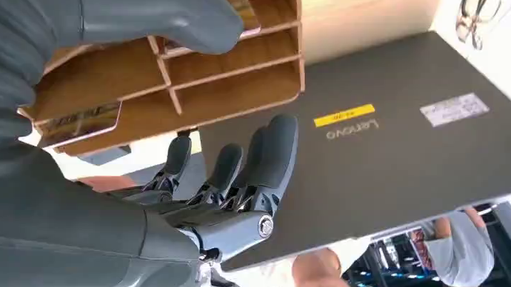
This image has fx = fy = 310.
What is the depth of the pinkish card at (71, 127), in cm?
20.3
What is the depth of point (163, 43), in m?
0.21
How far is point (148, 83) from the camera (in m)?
0.22
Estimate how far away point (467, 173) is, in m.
0.30
